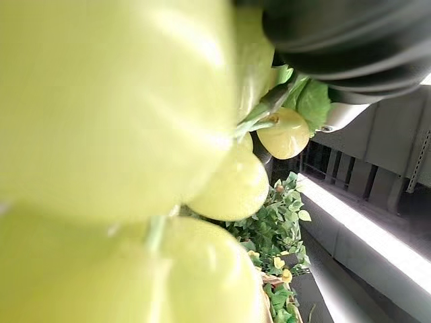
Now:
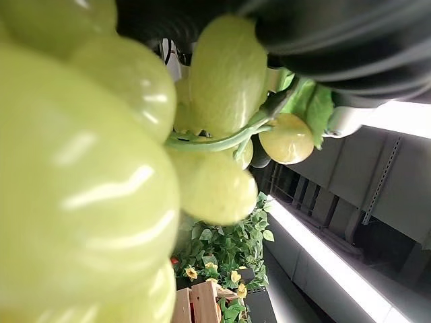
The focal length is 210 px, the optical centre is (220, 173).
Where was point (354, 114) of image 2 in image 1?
on the gripper
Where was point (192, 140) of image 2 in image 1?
moved
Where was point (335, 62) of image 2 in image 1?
on the gripper
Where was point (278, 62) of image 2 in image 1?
on the gripper
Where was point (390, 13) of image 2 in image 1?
on the gripper
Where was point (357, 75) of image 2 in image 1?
on the gripper
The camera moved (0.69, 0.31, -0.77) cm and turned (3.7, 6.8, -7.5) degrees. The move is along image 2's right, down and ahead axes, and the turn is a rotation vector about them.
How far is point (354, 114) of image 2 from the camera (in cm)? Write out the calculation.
Same point in image 1: it moves with the camera, so can't triangulate
Depth by eye ≈ 8.7 cm
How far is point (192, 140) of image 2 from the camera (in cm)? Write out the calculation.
Same point in image 1: it moved, so can't triangulate
Depth by eye ≈ 6.9 cm
